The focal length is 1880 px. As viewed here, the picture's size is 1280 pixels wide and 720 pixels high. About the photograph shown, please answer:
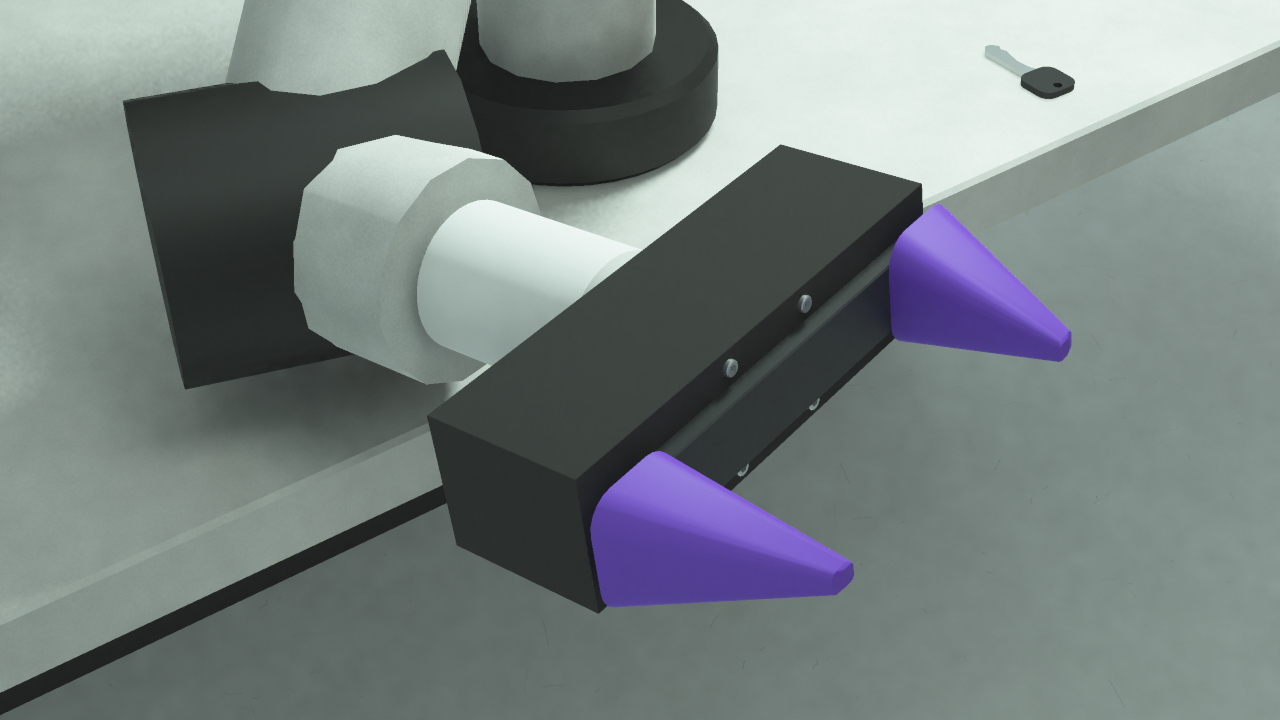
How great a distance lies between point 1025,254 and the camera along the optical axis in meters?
2.064

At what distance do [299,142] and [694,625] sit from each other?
110.6cm

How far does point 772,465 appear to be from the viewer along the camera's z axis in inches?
70.57

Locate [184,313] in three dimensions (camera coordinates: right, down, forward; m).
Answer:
(-0.137, -0.014, 0.567)

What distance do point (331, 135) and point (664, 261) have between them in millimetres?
120

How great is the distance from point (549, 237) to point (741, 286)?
0.208 feet

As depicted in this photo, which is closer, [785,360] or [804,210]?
[785,360]

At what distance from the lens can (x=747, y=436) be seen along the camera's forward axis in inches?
19.60

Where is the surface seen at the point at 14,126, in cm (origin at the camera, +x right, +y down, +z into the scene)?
(-26.3, -9.8, 78.9)

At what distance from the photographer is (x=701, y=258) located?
52.6 centimetres

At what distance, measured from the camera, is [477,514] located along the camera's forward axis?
490 millimetres

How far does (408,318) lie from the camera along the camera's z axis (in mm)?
562

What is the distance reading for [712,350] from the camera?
0.489 meters

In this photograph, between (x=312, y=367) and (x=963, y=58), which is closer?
(x=312, y=367)

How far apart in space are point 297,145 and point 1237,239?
1695mm

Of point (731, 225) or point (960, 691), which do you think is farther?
point (960, 691)

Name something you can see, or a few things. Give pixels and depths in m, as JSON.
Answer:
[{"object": "key", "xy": [1033, 77], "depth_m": 0.809}]

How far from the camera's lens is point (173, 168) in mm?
564
